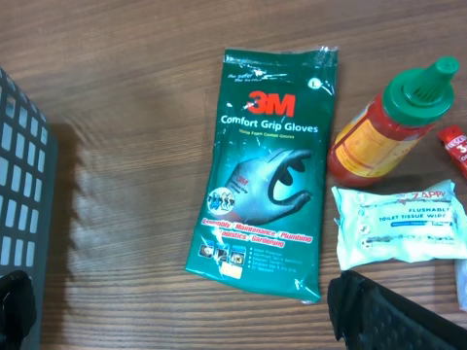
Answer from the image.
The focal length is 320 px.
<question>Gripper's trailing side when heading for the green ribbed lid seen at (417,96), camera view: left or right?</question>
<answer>left</answer>
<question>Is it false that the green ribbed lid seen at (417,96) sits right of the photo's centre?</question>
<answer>no</answer>
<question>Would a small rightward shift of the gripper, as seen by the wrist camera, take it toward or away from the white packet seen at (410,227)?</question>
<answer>toward</answer>
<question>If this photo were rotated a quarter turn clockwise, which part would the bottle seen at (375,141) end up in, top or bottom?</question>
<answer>bottom</answer>
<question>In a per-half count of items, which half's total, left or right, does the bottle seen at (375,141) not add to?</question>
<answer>left</answer>
